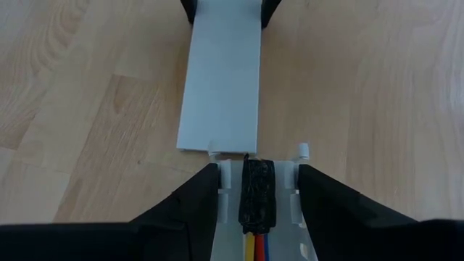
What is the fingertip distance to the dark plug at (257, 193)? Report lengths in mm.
11 mm
